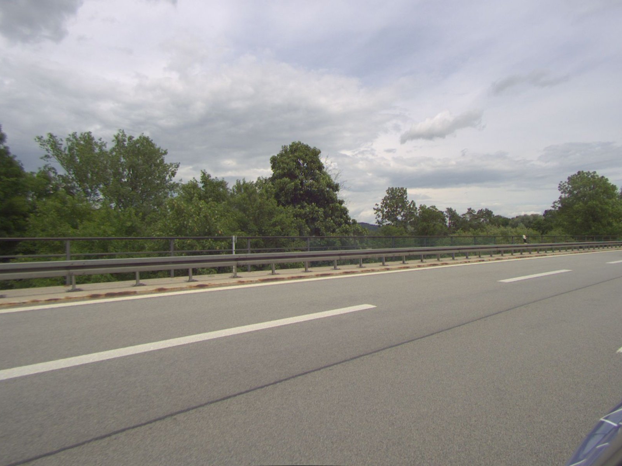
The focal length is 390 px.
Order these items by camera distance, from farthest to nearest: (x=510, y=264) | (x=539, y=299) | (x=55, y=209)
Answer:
(x=55, y=209), (x=510, y=264), (x=539, y=299)

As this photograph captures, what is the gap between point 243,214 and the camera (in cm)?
2596

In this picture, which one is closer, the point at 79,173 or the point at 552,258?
the point at 552,258

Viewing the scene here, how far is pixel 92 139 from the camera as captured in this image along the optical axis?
4842 centimetres

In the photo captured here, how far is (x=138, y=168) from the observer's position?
156ft

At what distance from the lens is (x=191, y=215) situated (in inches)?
850

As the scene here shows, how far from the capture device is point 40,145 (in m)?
46.1

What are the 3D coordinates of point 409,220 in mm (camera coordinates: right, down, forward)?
(19044, -2277, 74759)

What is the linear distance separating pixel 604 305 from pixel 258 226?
61.1ft

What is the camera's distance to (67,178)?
47.0m

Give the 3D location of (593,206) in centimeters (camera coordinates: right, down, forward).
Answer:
(5710, -515, 7936)

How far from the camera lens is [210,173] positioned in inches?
1116

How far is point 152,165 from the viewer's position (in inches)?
1933

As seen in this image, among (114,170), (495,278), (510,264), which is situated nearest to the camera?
(495,278)

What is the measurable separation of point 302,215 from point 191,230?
12230mm

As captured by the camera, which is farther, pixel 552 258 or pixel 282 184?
pixel 282 184

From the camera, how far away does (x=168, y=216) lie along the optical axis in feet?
70.5

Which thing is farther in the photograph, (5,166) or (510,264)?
(5,166)

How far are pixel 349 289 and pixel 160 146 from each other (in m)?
47.1

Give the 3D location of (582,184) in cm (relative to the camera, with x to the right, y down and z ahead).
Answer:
(5563, -958, 8013)

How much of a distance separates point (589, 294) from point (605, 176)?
9118 cm

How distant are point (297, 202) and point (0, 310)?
24.7 m

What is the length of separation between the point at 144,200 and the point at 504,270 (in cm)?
4477
